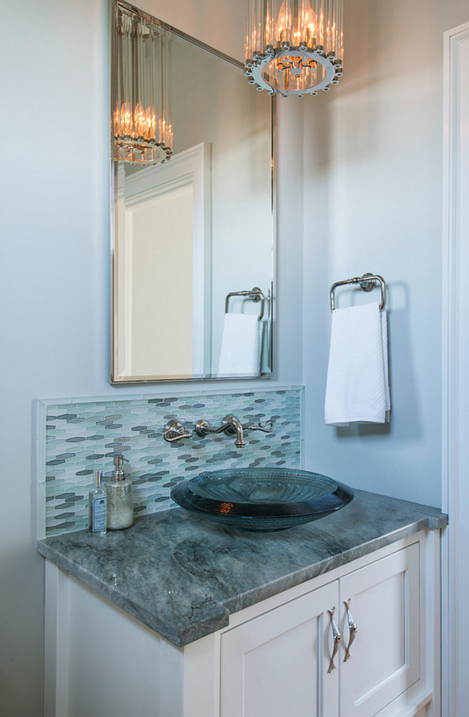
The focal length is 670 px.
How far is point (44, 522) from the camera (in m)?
1.674
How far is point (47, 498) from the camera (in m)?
1.678
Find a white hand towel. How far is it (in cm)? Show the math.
Position in the image: (357, 366)
Endpoints: (354, 421), (362, 304)
Span in the image = √((362 − 354)² + (421 − 304)²) = 117 px
True span ≈ 35.7 cm
Depth = focal length × true span ÷ span in the image = 670 × 35.7 ÷ 117 = 204.4 cm
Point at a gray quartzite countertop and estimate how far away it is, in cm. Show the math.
Position in the image: (223, 562)
Endpoints: (49, 559), (444, 525)
Span in the image = √((444 − 49)² + (559 − 525)²) = 396 px
True span ≈ 93.2 cm
Depth = focal length × true span ÷ span in the image = 670 × 93.2 ÷ 396 = 157.7 cm
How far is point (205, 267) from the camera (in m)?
2.020
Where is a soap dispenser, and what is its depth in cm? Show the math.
Position in the image: (119, 498)
Endpoints: (118, 453), (119, 530)
Span in the image = √((119 − 118)² + (530 − 453)²) = 77 px
True span ≈ 19.9 cm
Depth = focal length × true span ÷ span in the image = 670 × 19.9 ÷ 77 = 173.2 cm
